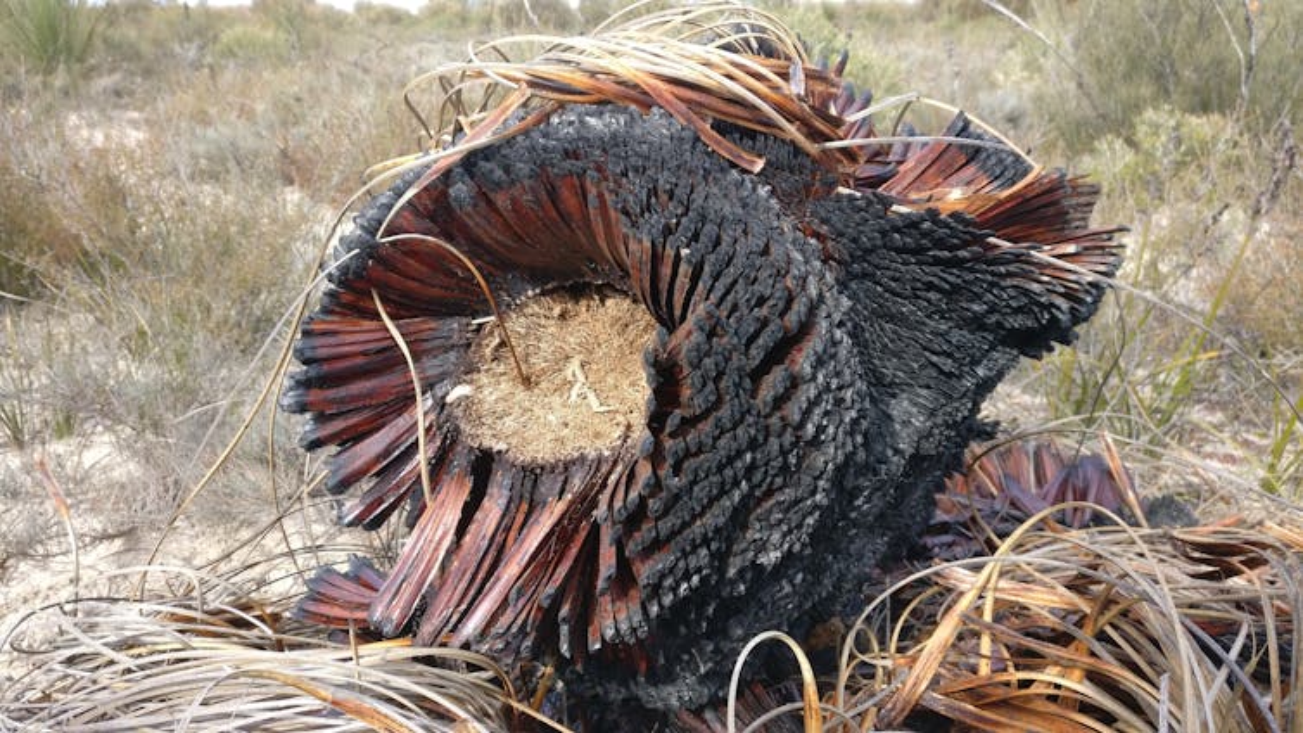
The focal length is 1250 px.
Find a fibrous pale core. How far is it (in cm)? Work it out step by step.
Position in the image: (559, 377)
Opposite edges: (462, 434), (654, 320)
Span in the image = √((654 − 462)² + (434 − 320)²) = 223 px
Physical span ≈ 12.0 cm
Depth = focal length × physical span ÷ span in the image = 1250 × 12.0 ÷ 223 = 67.3 cm
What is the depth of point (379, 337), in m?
0.679
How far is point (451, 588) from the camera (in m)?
0.640
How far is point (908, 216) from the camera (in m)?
0.635
